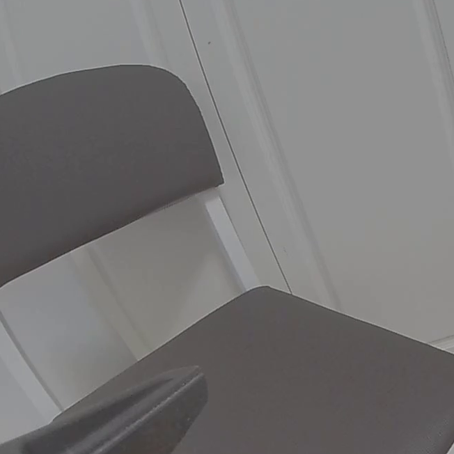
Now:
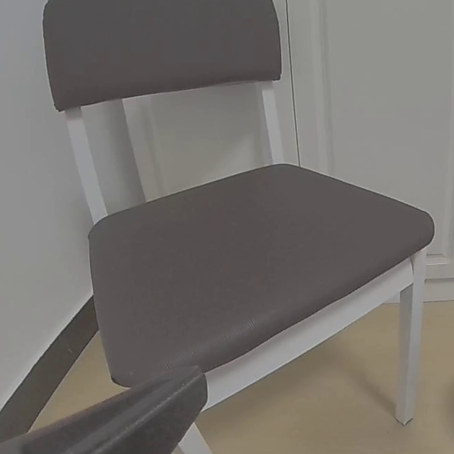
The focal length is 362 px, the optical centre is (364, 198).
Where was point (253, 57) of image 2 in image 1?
[177, 170]
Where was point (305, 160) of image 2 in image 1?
[286, 265]
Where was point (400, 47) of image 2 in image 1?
[365, 98]
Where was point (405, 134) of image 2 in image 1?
[402, 203]
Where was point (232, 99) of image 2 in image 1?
[177, 217]
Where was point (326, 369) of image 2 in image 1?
out of view
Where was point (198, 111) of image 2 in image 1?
[147, 238]
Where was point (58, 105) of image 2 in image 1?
out of view
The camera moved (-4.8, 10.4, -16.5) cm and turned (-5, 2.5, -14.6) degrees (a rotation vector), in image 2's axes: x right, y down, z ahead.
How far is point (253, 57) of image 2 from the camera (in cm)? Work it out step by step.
In image 1: (177, 170)
Lens distortion: too large to triangulate
Depth by eye ≈ 59.0 cm
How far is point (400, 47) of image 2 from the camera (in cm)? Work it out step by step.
In image 1: (365, 98)
Lens distortion: too large to triangulate
Depth by eye ≈ 67.4 cm
